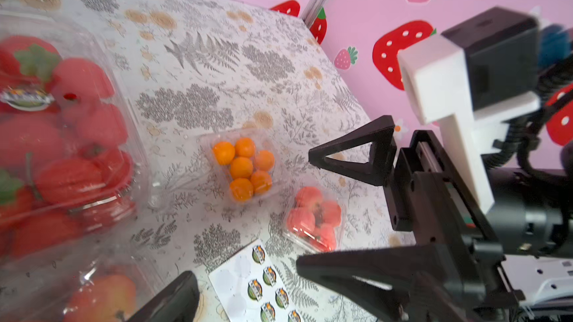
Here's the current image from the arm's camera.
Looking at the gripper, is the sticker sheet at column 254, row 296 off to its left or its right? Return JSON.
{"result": "left"}

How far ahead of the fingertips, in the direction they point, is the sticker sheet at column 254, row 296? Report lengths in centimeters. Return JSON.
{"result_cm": 10.0}

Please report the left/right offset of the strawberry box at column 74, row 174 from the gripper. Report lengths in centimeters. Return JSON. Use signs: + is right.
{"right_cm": -19.2}

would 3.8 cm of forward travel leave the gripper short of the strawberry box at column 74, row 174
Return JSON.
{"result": true}

